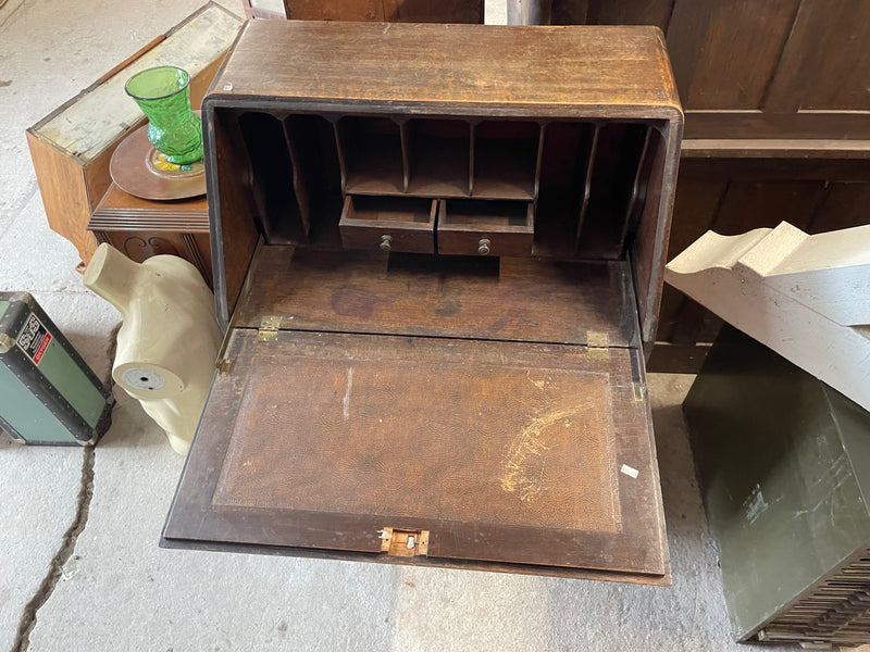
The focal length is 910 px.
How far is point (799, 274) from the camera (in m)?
1.184
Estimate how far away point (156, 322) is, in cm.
131.8
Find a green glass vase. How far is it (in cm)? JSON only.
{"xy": [169, 112], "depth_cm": 144.6}
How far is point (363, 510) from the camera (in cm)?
104.1
